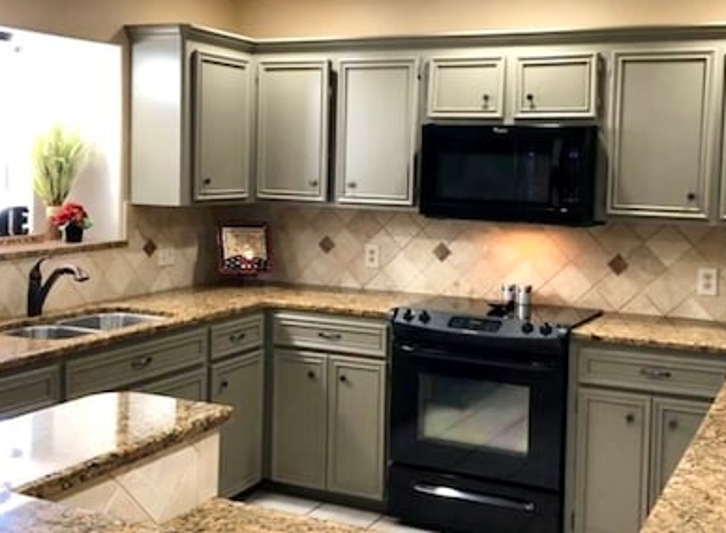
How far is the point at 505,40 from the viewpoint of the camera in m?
4.16

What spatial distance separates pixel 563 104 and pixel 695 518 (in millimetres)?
2683

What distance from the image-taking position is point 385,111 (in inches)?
176

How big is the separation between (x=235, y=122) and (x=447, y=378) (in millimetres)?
1674

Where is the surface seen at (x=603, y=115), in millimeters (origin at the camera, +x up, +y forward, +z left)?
(658, 4011, -1045)

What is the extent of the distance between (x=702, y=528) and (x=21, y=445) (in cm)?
119

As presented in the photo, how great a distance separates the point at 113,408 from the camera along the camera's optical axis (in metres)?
1.92

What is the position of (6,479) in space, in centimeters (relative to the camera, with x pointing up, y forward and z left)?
(-33, 149, 56)

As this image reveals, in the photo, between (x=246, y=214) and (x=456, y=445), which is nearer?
(x=456, y=445)

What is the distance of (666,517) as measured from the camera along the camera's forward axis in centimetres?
167

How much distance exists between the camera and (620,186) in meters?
4.00

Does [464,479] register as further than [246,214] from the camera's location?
No

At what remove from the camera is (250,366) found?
438 centimetres

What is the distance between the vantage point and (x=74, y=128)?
4452mm

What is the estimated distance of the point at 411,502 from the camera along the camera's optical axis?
4155 millimetres

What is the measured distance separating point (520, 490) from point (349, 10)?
8.38 feet

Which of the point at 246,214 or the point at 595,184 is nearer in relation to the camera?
the point at 595,184

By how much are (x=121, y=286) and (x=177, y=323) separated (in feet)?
2.25

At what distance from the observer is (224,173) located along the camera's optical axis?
4.59 metres

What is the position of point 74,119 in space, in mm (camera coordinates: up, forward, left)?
(708, 4465, 1385)

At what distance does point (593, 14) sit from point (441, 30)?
756 mm
